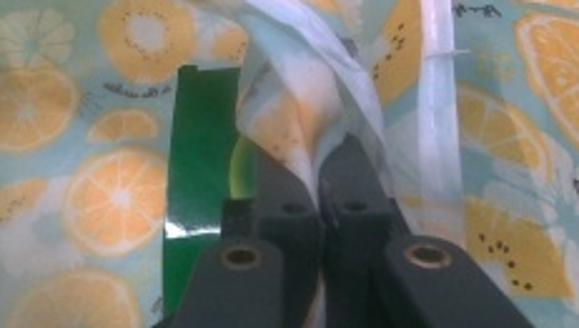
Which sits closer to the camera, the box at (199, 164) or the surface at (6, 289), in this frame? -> box at (199, 164)
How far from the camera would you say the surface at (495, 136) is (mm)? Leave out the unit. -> 207
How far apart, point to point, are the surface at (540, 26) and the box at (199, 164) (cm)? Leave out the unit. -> 17.1
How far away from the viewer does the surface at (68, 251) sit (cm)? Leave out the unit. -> 21.2
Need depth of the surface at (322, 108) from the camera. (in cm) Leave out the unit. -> 10.6
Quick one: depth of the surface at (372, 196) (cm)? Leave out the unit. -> 8.6
